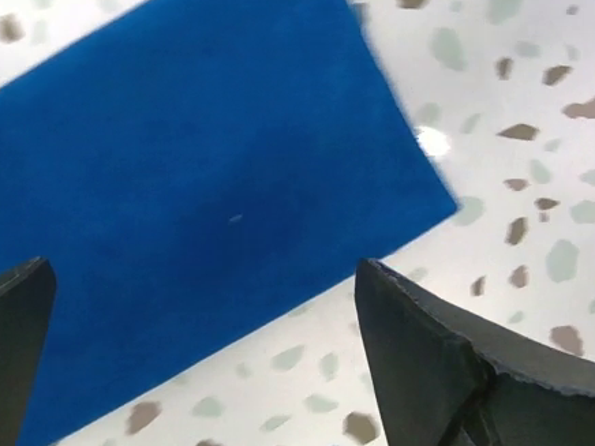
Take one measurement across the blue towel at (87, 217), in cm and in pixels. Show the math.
Real size ≈ 15.5 cm
Endpoints: (10, 83), (177, 373)
Size in the image = √((177 − 10)² + (373 − 83)²) = 335 px
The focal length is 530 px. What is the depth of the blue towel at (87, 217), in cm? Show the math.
Distance from the camera = focal length × real size / size in the image = 530 × 15.5 / 335 = 24.5 cm
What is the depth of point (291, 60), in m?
0.238
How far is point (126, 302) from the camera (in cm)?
24.9
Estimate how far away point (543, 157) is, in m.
0.251
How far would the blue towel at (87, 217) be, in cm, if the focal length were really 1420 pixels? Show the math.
Distance from the camera = focal length × real size / size in the image = 1420 × 15.5 / 335 = 65.7 cm
